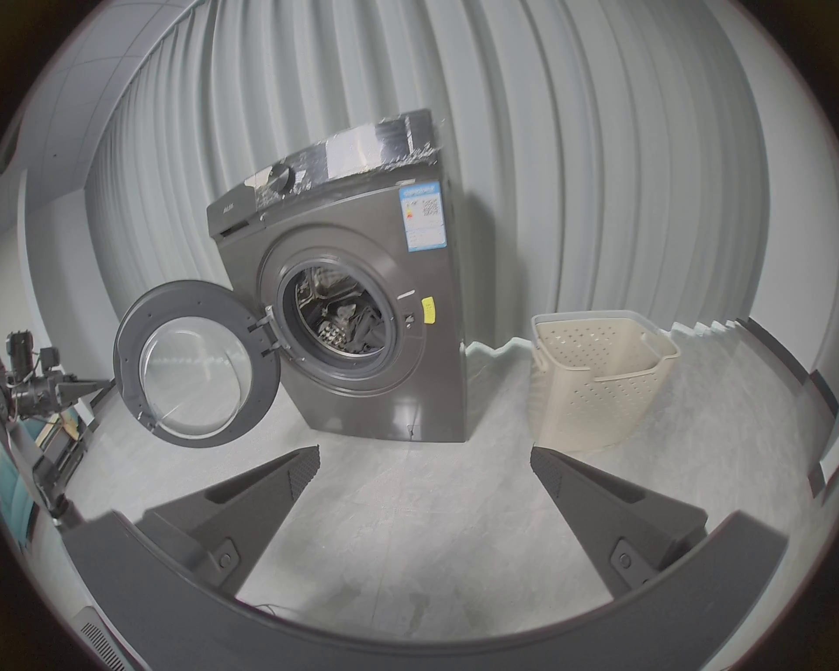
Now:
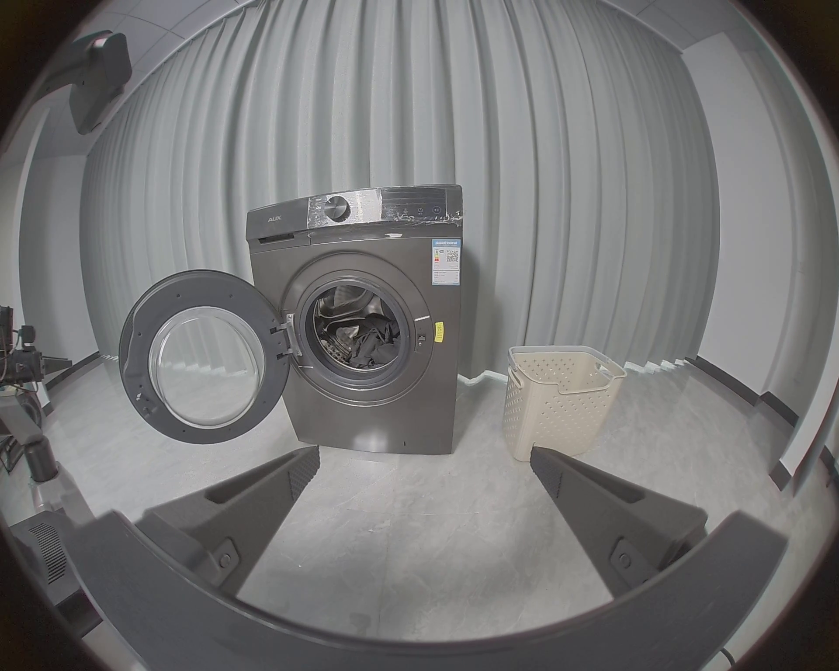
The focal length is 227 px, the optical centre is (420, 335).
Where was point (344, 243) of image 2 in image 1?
[297, 217]
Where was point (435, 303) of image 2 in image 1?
[417, 274]
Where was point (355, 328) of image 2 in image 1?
[353, 306]
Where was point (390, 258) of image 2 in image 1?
[353, 225]
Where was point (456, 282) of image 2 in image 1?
[442, 242]
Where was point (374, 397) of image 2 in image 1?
[371, 386]
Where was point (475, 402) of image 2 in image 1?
[499, 377]
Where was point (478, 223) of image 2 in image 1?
[485, 165]
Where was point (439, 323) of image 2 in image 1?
[428, 298]
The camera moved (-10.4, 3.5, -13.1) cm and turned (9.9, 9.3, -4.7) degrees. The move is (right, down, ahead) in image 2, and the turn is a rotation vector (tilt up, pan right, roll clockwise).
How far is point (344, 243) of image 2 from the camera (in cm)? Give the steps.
Match in image 1: (297, 217)
Lens distortion: too large to triangulate
Depth by eye: about 51.2 cm
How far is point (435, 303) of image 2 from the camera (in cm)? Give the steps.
Match in image 1: (417, 274)
Lens distortion: small
With the camera's turn undone = (417, 274) rotated by (-9.9, -9.3, 4.7) degrees = (384, 313)
Disparity in x = 384 - 435 = -51 px
Pixels from centre = 384 - 420 = -36 px
Depth = (focal length * move right - pixels from centre * move ahead) / disparity = (227 * (-10.4) - (-36) * (-13.1)) / (-51) = (-2360.8 - 471.6) / (-51) = -2832.4 / (-51) = 55.5 cm
